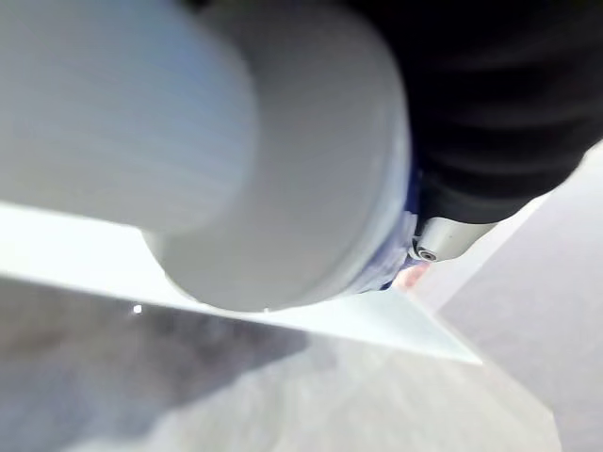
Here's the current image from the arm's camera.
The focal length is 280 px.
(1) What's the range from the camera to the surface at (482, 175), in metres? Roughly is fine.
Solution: Approximately 0.08 metres
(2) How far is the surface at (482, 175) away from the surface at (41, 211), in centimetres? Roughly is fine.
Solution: Approximately 10 centimetres
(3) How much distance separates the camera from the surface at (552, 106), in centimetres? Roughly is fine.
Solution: Approximately 6 centimetres
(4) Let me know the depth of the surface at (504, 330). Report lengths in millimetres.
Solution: Approximately 1132 millimetres
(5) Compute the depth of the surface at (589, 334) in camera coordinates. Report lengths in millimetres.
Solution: Approximately 921 millimetres
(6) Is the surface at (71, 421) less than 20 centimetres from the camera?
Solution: Yes
